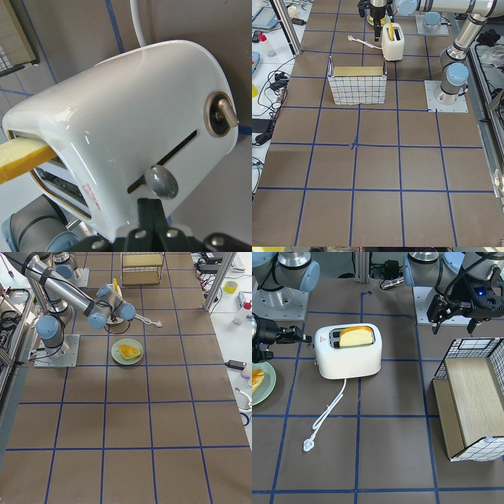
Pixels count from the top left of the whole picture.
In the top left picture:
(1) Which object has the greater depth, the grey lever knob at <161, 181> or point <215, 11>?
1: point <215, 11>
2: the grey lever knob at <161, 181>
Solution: 1
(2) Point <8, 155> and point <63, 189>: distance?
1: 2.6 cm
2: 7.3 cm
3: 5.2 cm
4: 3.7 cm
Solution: 2
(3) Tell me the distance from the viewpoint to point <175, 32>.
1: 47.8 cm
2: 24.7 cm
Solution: 2
